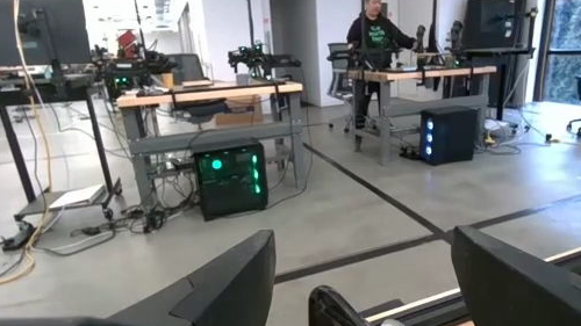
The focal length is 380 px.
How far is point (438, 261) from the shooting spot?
184.1cm

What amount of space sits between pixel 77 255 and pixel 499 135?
3773 millimetres

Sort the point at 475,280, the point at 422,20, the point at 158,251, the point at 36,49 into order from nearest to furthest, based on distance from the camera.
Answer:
the point at 475,280
the point at 158,251
the point at 36,49
the point at 422,20

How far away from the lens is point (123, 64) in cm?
280.7

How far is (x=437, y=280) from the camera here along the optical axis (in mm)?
1692

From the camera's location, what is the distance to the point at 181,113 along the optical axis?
3030mm

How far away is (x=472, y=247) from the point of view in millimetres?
88

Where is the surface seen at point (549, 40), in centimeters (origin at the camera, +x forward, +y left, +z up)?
(483.0, -351.1, 167.9)

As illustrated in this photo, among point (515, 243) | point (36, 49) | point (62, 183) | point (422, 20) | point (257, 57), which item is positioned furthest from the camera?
point (422, 20)

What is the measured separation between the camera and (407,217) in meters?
2.35

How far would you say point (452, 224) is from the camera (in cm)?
220.8

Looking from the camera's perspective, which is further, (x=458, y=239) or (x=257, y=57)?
(x=257, y=57)

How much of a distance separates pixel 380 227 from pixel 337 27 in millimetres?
4356

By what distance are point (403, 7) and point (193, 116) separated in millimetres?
3995

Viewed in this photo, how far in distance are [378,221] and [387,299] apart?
2.559 feet

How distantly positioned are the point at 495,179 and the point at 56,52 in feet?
10.38

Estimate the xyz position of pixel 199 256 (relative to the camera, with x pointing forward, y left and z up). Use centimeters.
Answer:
(215.3, 50.8, -53.2)

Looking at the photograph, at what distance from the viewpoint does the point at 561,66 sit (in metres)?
4.71

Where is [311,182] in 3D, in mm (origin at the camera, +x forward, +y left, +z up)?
(3115, -184, -166)

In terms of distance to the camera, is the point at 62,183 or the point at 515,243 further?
the point at 62,183

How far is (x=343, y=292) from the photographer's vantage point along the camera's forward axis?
66.28 inches

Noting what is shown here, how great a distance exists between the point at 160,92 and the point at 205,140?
0.43m

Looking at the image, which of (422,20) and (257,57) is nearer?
(257,57)
